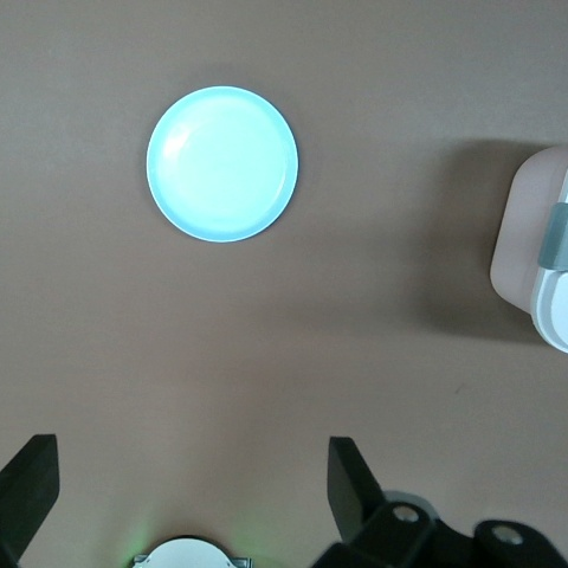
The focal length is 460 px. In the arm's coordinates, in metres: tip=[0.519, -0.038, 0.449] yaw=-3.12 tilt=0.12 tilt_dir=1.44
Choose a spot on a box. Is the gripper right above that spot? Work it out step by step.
Box: pixel (561, 255)
Where the gripper would land: (219, 265)
Gap right in the picture ~ 0.335 m
Gap up in the picture ~ 0.030 m
Picture right, in the arm's axes = (cos(yaw), sin(yaw)) = (cos(-3.12), sin(-3.12)) = (-1.000, -0.022)
Picture up, in the arm's axes = (-sin(yaw), cos(yaw)) = (0.022, -1.000)
Move = gap right * picture right + gap up * picture up = 0.335 * (-1.000, -0.022) + 0.030 * (0.022, -1.000) = (-0.334, -0.037) m
Target = tip + move = (0.519, -0.038) + (-0.334, -0.037) = (0.185, -0.075) m
Distance to move = sqrt((-0.334)**2 + (-0.037)**2) = 0.336 m
Lined up (within 0.02 m)? 0.336 >= 0.02, so no
